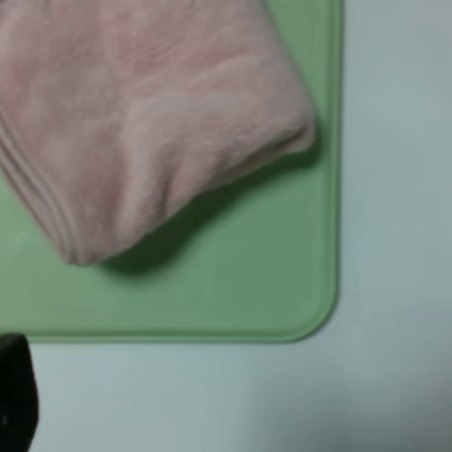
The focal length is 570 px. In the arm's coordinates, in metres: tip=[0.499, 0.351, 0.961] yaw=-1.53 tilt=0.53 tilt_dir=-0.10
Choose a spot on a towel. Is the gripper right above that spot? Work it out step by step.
Towel: pixel (115, 108)
Spot straight below the gripper: (223, 323)
Error right in the image ≈ -0.062 m
Error up in the image ≈ 0.123 m
Image right, in the arm's axes = (cos(yaw), sin(yaw)) = (cos(-1.53), sin(-1.53)) = (0.041, -0.999)
Image up, in the arm's axes = (-sin(yaw), cos(yaw)) = (0.999, 0.041)
Move = error right × image right + error up × image up = -0.062 × (0.041, -0.999) + 0.123 × (0.999, 0.041) = (0.120, 0.067) m
Goal = tip + move = (0.499, 0.351) + (0.120, 0.067) = (0.619, 0.418) m
Length of the move = √(0.120² + 0.067²) = 0.137 m
Lined up (within 0.02 m)? 0.137 ≥ 0.02, so no
